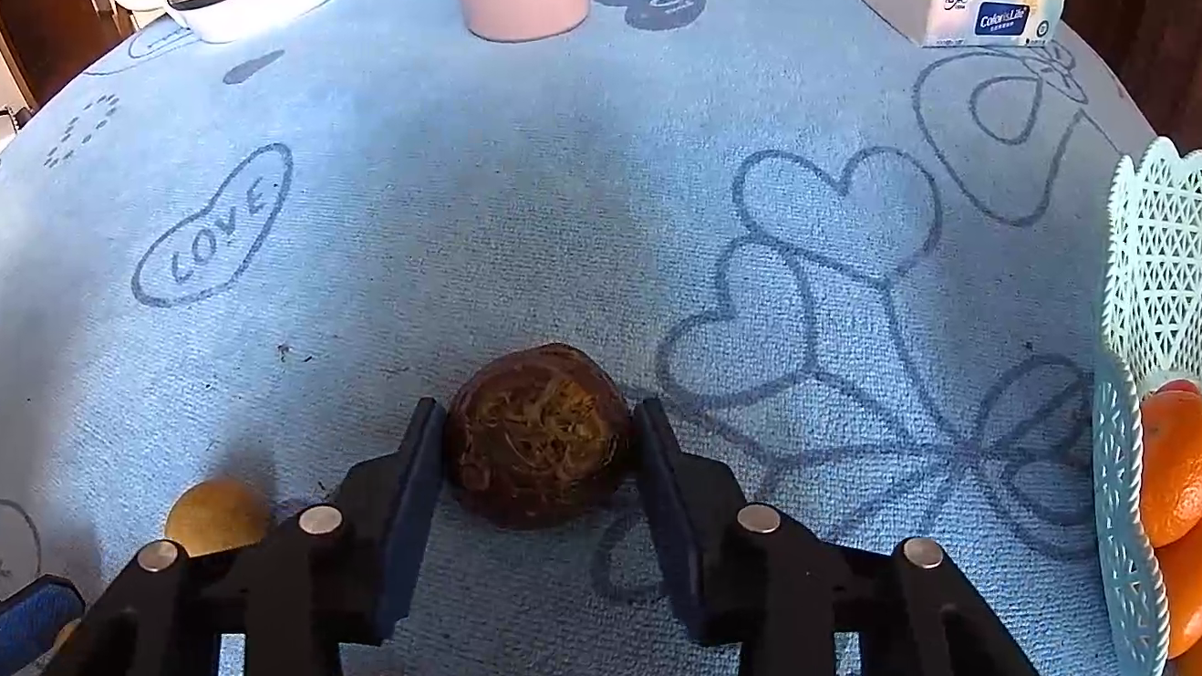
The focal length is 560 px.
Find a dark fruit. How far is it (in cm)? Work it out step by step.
Pixel: (538, 431)
Endpoints: (450, 480), (621, 394)
Span in the image = √((621 − 450)² + (480 − 394)²) = 191 px
Actual span ≈ 4.0 cm
Depth = focal length × actual span ÷ span in the image = 560 × 4.0 ÷ 191 = 11.7 cm
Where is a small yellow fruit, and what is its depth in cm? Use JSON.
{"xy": [219, 514], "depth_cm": 10.3}
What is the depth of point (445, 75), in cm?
23.0
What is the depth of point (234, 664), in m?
0.094
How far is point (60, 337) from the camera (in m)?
0.162
